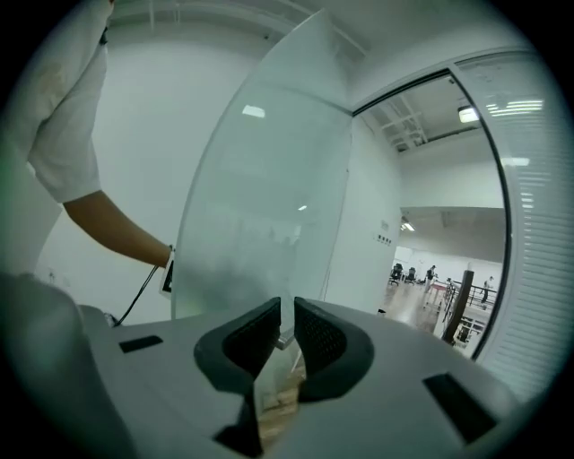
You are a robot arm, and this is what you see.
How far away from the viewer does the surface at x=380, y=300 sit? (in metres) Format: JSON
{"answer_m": 1.78}
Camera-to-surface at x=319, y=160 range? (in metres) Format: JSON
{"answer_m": 1.06}
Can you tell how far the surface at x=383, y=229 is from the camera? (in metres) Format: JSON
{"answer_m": 1.59}
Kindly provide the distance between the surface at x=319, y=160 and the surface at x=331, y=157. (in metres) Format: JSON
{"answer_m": 0.14}
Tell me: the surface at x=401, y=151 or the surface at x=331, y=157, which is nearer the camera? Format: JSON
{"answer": "surface at x=331, y=157"}
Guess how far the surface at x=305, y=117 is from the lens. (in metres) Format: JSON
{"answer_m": 1.02}
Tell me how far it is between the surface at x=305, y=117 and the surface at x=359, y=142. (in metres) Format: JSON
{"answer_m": 0.72}
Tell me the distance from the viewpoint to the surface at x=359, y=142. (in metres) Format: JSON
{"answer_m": 1.29}
